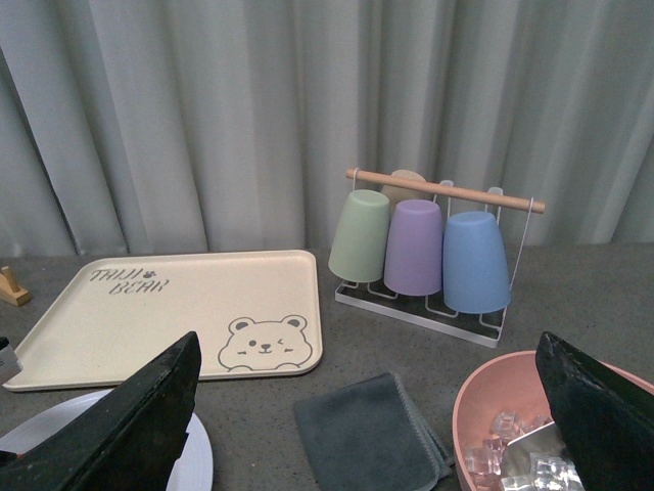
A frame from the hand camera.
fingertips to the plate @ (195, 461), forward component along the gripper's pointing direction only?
14.4 cm
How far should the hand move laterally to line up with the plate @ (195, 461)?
left 12.8 cm
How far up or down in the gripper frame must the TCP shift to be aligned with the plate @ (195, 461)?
down 27.8 cm
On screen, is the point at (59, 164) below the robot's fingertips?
no
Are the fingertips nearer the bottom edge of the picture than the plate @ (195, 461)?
no
